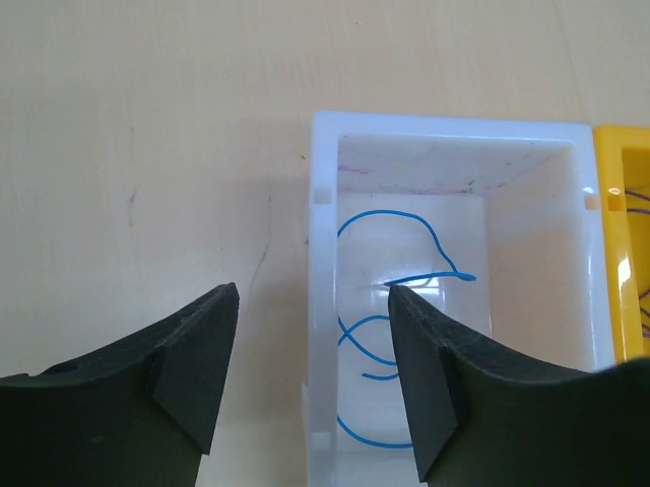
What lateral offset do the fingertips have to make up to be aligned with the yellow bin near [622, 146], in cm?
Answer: right 13.5 centimeters
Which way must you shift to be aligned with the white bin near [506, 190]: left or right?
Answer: right
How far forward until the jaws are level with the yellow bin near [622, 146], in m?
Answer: 0.061 meters
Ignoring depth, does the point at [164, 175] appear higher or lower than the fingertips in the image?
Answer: higher
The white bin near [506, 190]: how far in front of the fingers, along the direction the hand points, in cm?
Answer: 8.1 centimeters
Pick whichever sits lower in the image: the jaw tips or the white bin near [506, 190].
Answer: the jaw tips
